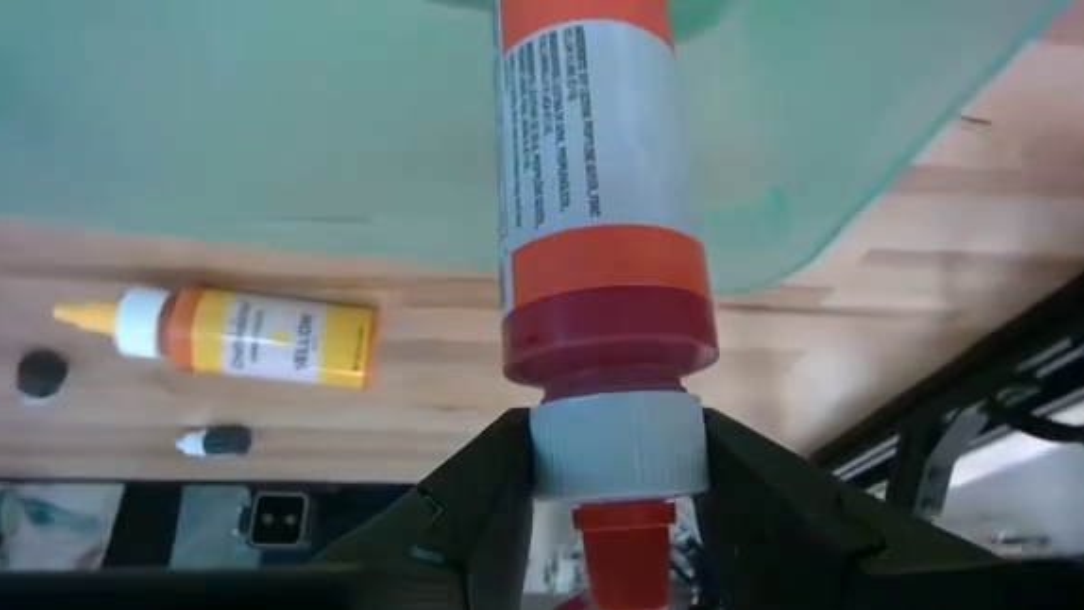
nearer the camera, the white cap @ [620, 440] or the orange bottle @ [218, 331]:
white cap
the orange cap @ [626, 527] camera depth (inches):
3.7
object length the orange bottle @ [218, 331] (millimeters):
124
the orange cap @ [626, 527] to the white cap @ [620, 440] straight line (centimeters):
1.5
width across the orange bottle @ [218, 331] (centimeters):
3.3
